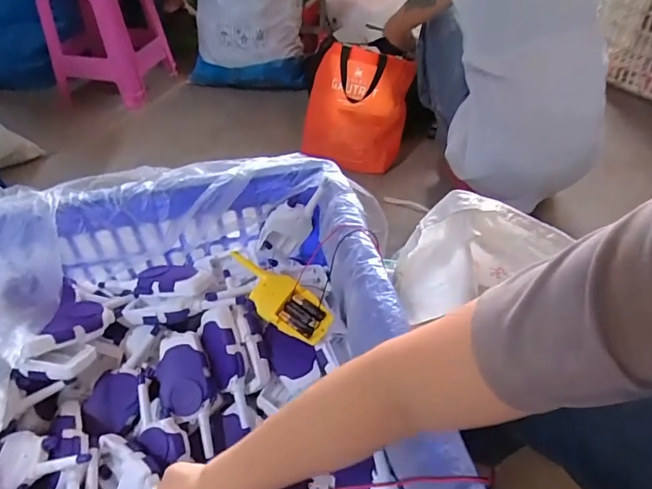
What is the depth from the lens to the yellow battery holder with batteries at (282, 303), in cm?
62.1
